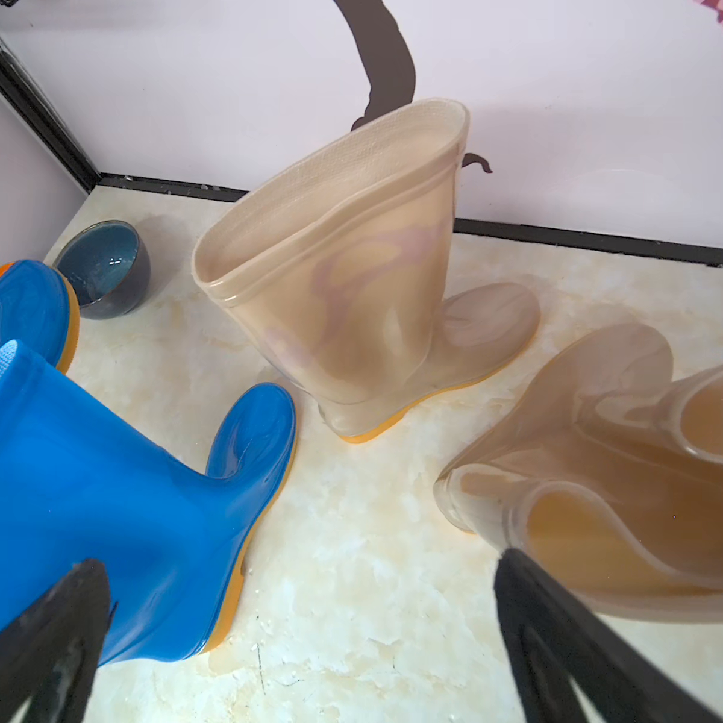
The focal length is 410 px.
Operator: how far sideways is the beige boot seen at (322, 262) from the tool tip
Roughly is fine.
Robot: Right 1 cm
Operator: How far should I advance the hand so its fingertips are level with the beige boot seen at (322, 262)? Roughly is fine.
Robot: Roughly 16 cm
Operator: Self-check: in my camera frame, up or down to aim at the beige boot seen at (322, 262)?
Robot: Up
